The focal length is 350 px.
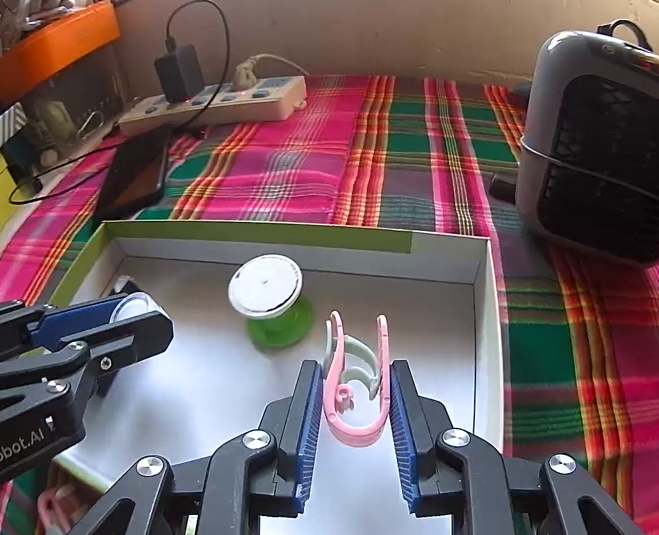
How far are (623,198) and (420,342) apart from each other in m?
0.137

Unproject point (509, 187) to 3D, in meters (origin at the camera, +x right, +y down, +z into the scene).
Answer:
(0.127, -0.058, 0.224)

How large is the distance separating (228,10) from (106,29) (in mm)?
204

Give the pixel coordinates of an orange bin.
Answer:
(55,42)

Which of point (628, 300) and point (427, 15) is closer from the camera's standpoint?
point (628, 300)

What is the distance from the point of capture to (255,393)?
15.5 cm

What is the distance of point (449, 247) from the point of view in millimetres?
164

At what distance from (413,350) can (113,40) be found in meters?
0.628

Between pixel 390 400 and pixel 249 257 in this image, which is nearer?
pixel 390 400

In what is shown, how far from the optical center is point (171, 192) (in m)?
0.278

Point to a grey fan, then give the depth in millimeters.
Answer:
[617, 151], 126 millimeters

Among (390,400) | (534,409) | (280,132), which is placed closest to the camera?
(390,400)

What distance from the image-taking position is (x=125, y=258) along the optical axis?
0.229m

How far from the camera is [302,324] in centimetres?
17.1

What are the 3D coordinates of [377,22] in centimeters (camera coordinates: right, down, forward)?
(5.7, -32.7, 38.5)

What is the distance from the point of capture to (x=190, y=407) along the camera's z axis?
6.01 inches

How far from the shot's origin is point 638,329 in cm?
14.4

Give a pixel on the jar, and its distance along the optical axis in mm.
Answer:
[136, 304], 147 mm

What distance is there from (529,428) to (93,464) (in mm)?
217

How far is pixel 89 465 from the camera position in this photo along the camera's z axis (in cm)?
13.3
